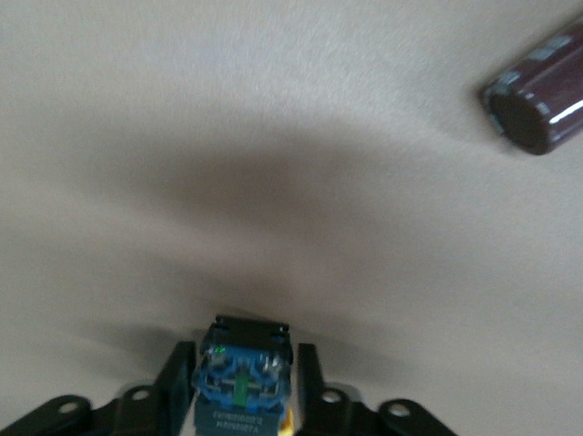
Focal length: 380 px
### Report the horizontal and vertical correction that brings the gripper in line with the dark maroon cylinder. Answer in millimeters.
Right 88 mm, up 102 mm.

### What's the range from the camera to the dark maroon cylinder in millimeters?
113 mm.

